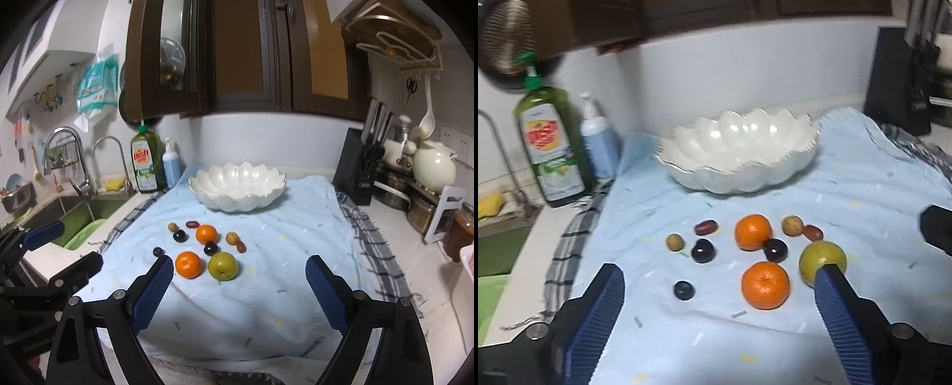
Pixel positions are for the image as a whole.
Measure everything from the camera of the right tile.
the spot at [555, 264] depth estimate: 397 mm
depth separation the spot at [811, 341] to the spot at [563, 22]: 52 mm
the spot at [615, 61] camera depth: 575 mm
